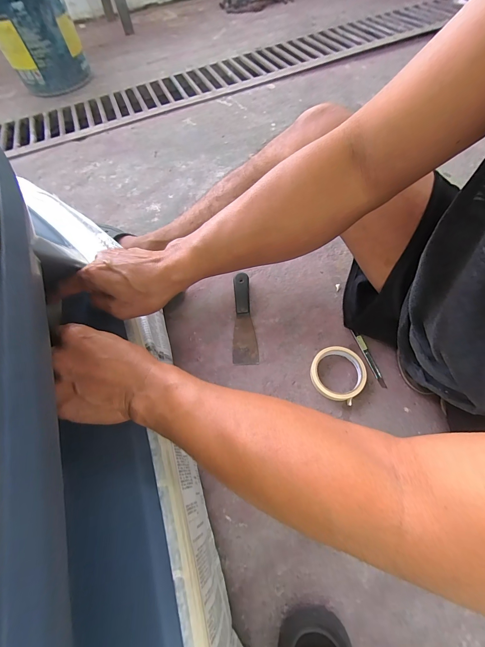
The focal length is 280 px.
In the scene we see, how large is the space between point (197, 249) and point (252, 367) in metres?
0.295

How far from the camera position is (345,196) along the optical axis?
26.7cm

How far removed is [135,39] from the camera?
1362 mm

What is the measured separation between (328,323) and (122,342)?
40.4 centimetres

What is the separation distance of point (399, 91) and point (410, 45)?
1.335m

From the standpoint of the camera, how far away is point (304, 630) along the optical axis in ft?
1.101

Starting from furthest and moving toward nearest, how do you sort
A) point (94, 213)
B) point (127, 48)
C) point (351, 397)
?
point (127, 48) > point (94, 213) > point (351, 397)

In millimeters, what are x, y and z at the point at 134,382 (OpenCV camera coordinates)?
(-99, 54, 254)

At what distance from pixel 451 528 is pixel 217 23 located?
6.785 ft

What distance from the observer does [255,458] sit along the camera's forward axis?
0.600 feet

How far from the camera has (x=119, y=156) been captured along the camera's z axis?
83.4 cm

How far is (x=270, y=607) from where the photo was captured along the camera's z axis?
1.241ft

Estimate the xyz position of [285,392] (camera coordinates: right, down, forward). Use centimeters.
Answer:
(7.7, 12.2, 49.8)

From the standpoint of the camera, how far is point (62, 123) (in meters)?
1.038

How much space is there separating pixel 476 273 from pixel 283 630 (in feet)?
1.537

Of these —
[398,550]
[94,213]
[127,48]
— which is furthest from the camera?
[127,48]

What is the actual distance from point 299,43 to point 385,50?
350mm

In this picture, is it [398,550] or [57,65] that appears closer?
[398,550]

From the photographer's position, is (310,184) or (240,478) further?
(310,184)

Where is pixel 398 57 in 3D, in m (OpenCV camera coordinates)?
(0.576, -0.981, 1.022)

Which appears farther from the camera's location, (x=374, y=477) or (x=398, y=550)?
(x=374, y=477)

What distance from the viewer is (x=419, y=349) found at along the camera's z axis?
40.6cm

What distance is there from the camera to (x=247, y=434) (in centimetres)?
19.6
